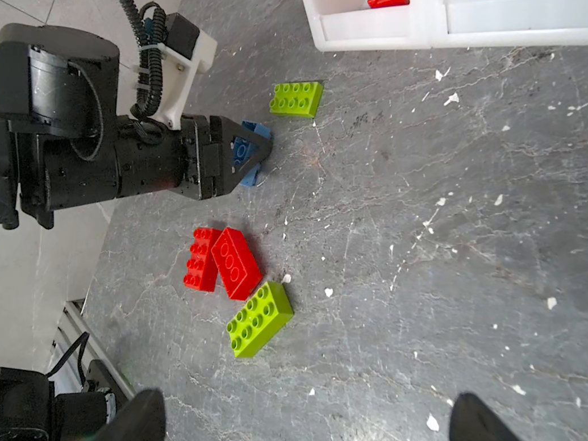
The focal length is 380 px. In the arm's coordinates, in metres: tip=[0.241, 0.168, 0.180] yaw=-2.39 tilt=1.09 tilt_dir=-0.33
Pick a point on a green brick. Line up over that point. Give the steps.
Green brick: at (265, 314)
Where the gripper would land: (508, 390)
Gap right in the picture ≈ -0.176 m
Gap up in the picture ≈ 0.052 m
Picture right, in the arm's axes = (cos(yaw), sin(yaw)) = (cos(-2.39), sin(-2.39)) = (-0.731, -0.683)
Picture up, in the arm's axes = (-sin(yaw), cos(yaw)) = (0.683, -0.731)
Move = gap right × picture right + gap up × picture up = -0.176 × (-0.731, -0.683) + 0.052 × (0.683, -0.731) = (0.164, 0.082) m
Target = tip + move = (0.241, 0.168) + (0.164, 0.082) = (0.405, 0.250) m
Distance to move = √(0.164² + 0.082²) = 0.183 m
Lined up to begin with (within 0.02 m)? 0.183 ≥ 0.02, so no
